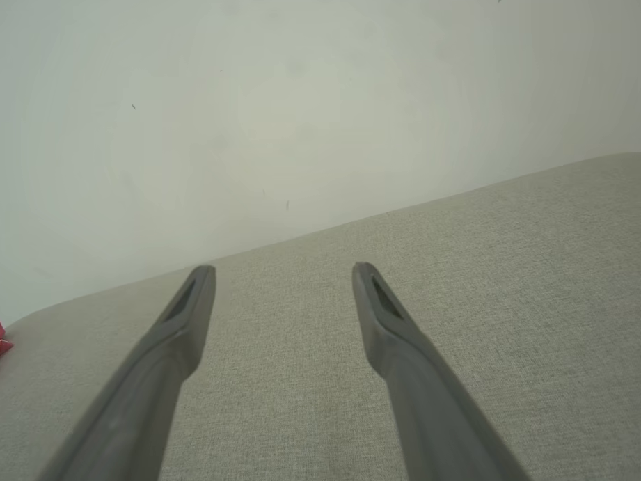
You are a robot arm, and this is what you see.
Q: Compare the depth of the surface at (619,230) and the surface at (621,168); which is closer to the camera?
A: the surface at (619,230)
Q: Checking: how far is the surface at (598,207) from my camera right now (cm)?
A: 33.5 cm
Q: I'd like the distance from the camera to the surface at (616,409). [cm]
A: 17.4 cm
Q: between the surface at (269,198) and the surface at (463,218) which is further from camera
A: the surface at (269,198)
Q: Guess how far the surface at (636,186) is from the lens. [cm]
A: 35.1 cm
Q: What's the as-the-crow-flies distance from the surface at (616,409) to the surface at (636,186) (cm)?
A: 27.6 cm
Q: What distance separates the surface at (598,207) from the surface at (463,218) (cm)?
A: 11.8 cm
